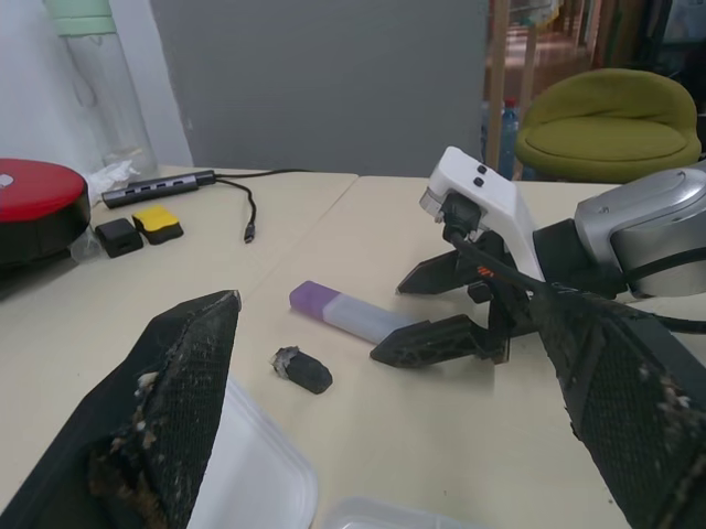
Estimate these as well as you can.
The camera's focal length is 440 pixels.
- How much farther from the camera is the spot at 118,46 than the spot at 644,411?
A: 52.1 centimeters
B: 93.2 centimeters
- A: 52.1 centimeters
- camera to the spot at 256,391 distance pls
A: 14.7 centimeters
B: 27.7 centimeters
C: 97.9 centimeters
D: 52.1 centimeters
- B: 27.7 centimeters
- Estimate the distance between the camera and the spot at 643,477.
A: 6.5 centimeters
B: 12.9 centimeters
C: 3.3 centimeters
D: 25.5 centimeters
- A: 6.5 centimeters
- What's the depth of the spot at 519,192 in this frame?
A: 24.5 centimeters
B: 15.5 centimeters
- A: 24.5 centimeters
- Depth of the spot at 209,423 from the viewer?
A: 3.8 centimeters
B: 8.0 centimeters
- B: 8.0 centimeters
- please estimate depth for the spot at 440,461
A: 22.8 centimeters
B: 13.1 centimeters
- A: 22.8 centimeters
- How far is the spot at 118,46 to the spot at 644,411?
A: 146.2 centimeters
B: 71.2 centimeters
C: 34.6 centimeters
D: 300.4 centimeters
- B: 71.2 centimeters
